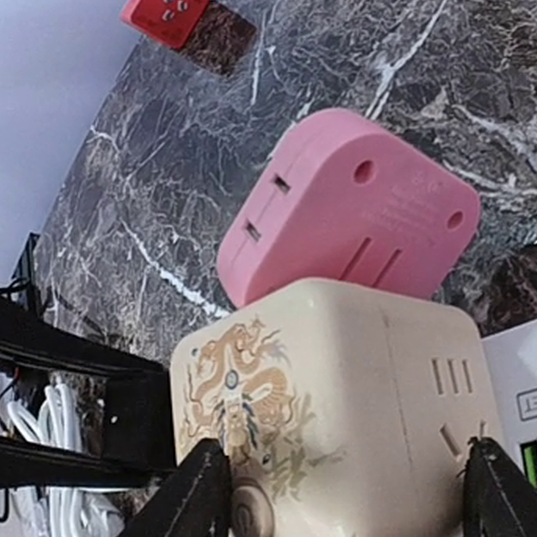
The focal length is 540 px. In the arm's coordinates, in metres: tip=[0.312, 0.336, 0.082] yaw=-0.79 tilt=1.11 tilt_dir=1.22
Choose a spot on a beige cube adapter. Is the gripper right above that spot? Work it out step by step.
Beige cube adapter: at (343, 395)
Where the gripper would land: (350, 466)
Error right in the image ~ 0.011 m
Error up in the image ~ 0.011 m
Image right, in the arm's axes = (cos(yaw), sin(yaw)) = (cos(-0.79), sin(-0.79)) = (0.704, -0.710)
Image up, in the arm's axes = (-sin(yaw), cos(yaw)) = (0.710, 0.704)
Move = error right * image right + error up * image up = 0.011 * (0.704, -0.710) + 0.011 * (0.710, 0.704) = (0.016, 0.000) m
New position = tip + move = (0.312, 0.336) + (0.016, 0.000) = (0.328, 0.336) m
Distance to move = sqrt(0.016**2 + 0.000**2) = 0.016 m
Lined up (within 0.02 m)? 0.016 < 0.02, so yes
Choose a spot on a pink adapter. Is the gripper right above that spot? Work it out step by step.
Pink adapter: at (348, 204)
Where the gripper would land: (350, 466)
Error right in the image ~ 0.004 m
Error up in the image ~ 0.054 m
Image right, in the arm's axes = (cos(yaw), sin(yaw)) = (cos(-0.79), sin(-0.79)) = (0.704, -0.710)
Image up, in the arm's axes = (-sin(yaw), cos(yaw)) = (0.710, 0.704)
Move = error right * image right + error up * image up = 0.004 * (0.704, -0.710) + 0.054 * (0.710, 0.704) = (0.041, 0.035) m
New position = tip + move = (0.312, 0.336) + (0.041, 0.035) = (0.353, 0.371) m
Distance to move = sqrt(0.041**2 + 0.035**2) = 0.054 m
Lined up (within 0.02 m)? 0.054 >= 0.02, so no
